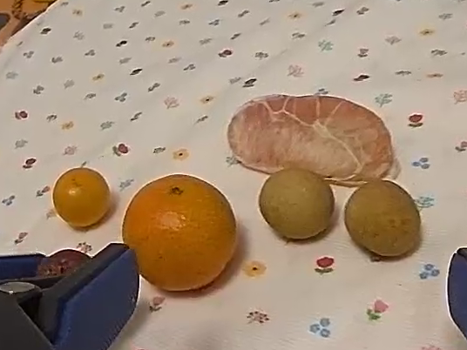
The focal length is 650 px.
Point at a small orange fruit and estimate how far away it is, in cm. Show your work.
Location: (178, 223)
Opposite edges: (154, 180), (208, 283)
Apparent size = sqrt((208 - 154)^2 + (283 - 180)^2) = 116 px
Real size: about 4.1 cm
Depth = focal length * real size / apparent size = 650 * 4.1 / 116 = 23.0 cm
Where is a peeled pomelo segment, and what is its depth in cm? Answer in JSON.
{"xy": [328, 136], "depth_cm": 26.4}
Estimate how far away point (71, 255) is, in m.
0.22
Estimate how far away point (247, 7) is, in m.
0.42
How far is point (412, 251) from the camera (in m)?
0.22
